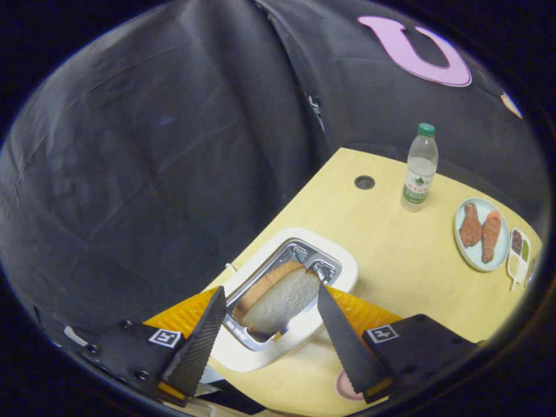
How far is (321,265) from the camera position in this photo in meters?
0.181

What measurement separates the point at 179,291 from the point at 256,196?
0.458m

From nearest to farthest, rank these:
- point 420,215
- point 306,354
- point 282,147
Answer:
point 306,354, point 420,215, point 282,147

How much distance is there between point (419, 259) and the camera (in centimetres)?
27.7

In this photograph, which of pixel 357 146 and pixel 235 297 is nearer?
pixel 235 297

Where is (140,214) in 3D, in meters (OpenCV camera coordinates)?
(-0.339, 0.012, 0.381)

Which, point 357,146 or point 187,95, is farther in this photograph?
point 357,146

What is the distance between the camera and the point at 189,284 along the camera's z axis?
542mm

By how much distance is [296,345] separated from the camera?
0.130m

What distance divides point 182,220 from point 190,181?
124 mm

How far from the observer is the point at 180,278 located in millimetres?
515

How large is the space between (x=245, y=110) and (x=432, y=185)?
1.826 feet

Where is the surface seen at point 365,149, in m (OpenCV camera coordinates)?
(0.312, -0.242, 0.596)

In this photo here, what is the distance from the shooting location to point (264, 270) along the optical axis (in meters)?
0.200

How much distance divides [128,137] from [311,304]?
0.487m

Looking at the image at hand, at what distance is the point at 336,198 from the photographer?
45.7 cm

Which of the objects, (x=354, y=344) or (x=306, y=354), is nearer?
(x=354, y=344)

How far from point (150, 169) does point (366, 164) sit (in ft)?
1.913

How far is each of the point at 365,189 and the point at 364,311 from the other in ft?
1.365

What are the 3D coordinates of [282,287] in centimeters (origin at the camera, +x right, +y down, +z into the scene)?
(0.4, 7.5, 14.4)

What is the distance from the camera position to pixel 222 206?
533 mm

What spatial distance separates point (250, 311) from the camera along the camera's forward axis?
0.135 m

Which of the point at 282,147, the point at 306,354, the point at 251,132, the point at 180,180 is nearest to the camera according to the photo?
the point at 306,354
